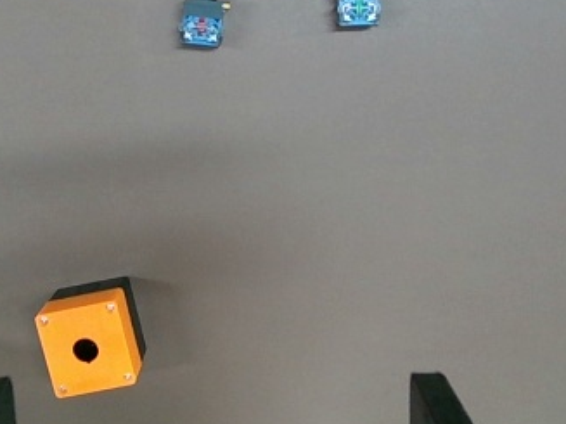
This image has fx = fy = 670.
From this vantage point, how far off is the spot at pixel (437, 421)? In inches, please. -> 5.2 inches
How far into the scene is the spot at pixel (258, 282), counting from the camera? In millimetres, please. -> 635 millimetres
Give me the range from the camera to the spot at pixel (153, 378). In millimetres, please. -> 655 millimetres
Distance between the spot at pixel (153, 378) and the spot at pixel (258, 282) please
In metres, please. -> 0.139 metres
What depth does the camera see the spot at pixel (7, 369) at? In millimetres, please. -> 645 millimetres
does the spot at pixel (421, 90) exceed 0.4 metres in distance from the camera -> Yes
